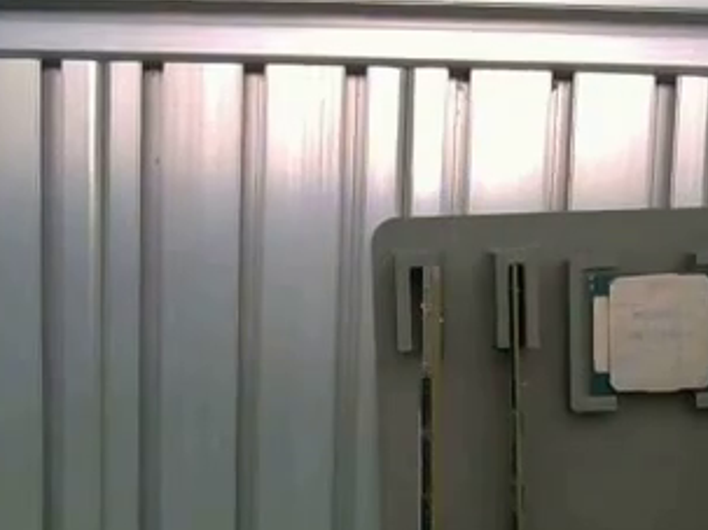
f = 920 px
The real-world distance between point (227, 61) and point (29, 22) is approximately 80 mm.
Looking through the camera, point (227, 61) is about 373 mm away.
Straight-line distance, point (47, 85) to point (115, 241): 68 mm.
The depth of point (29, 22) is 376 mm.
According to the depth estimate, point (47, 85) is 377 mm from the camera.
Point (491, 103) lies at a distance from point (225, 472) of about 180 mm.
